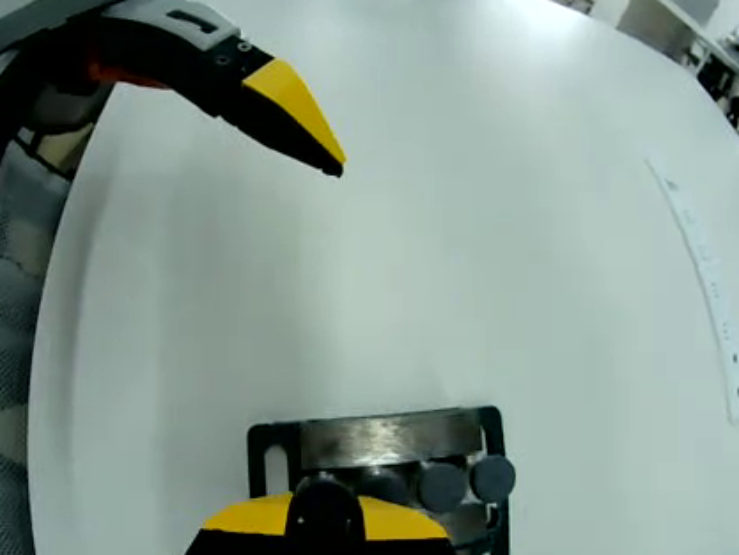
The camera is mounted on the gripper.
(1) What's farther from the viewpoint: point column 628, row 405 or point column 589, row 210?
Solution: point column 589, row 210
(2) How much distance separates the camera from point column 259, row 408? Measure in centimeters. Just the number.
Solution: 18.5
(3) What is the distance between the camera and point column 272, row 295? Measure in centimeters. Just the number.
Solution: 21.3
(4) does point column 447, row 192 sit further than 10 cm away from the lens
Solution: Yes
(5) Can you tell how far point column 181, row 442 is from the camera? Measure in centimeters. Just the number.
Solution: 17.1
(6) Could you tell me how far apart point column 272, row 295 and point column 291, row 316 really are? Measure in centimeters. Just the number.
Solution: 1.8
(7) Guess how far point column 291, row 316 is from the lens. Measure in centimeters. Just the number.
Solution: 20.9
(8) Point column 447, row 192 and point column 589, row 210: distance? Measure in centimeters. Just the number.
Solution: 13.3
